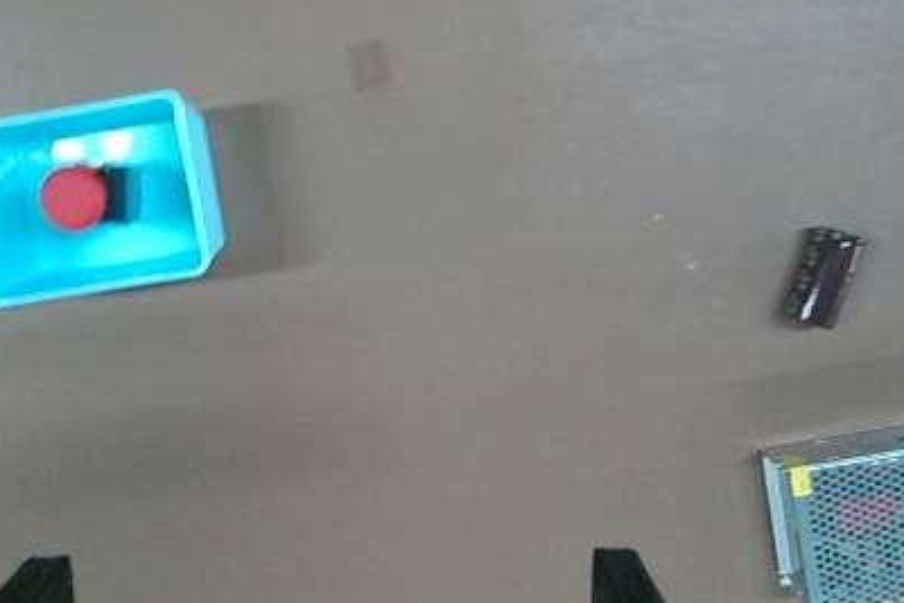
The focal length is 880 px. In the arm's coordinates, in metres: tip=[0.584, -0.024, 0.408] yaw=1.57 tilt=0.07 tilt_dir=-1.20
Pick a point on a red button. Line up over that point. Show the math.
Red button: at (73, 193)
Where the gripper would land: (420, 264)
Error right in the image ≈ -0.196 m
Error up in the image ≈ 0.055 m
Image right, in the arm's axes = (cos(yaw), sin(yaw)) = (cos(1.57), sin(1.57)) = (0.001, 1.000)
Image up, in the arm's axes = (-sin(yaw), cos(yaw)) = (-1.000, 0.001)
Move = error right × image right + error up × image up = -0.196 × (0.001, 1.000) + 0.055 × (-1.000, 0.001) = (-0.055, -0.196) m
Target = tip + move = (0.584, -0.024) + (-0.055, -0.196) = (0.529, -0.220) m
Length of the move = √((-0.055)² + (-0.196)²) = 0.204 m
Already lined up (within 0.02 m)? 0.204 ≥ 0.02, so no
